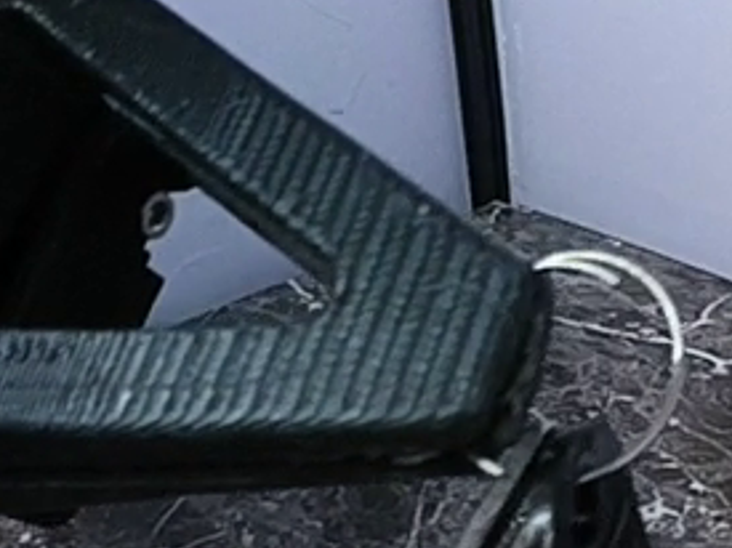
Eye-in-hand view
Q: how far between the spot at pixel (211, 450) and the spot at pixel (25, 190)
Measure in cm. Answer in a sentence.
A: The straight-line distance between the spot at pixel (211, 450) and the spot at pixel (25, 190) is 4.6 centimeters.
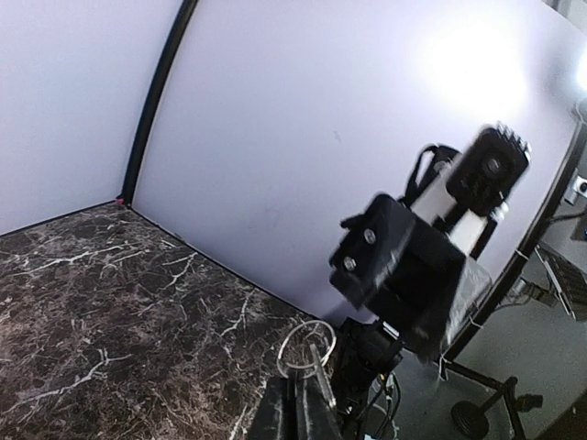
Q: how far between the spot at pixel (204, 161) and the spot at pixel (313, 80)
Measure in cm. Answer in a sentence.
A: The straight-line distance between the spot at pixel (204, 161) and the spot at pixel (313, 80) is 34.5 centimeters.
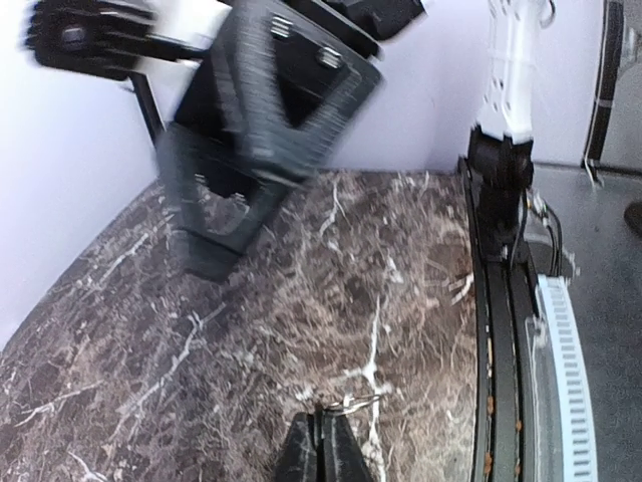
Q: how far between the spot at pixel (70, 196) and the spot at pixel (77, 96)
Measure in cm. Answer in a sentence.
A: The straight-line distance between the spot at pixel (70, 196) and the spot at pixel (77, 96) is 21.5 centimeters.
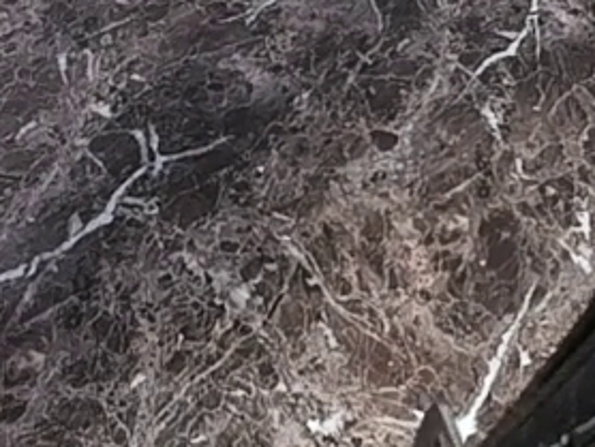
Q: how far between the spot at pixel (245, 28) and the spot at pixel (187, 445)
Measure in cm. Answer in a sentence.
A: The straight-line distance between the spot at pixel (245, 28) and the spot at pixel (187, 445) is 26.0 centimeters.
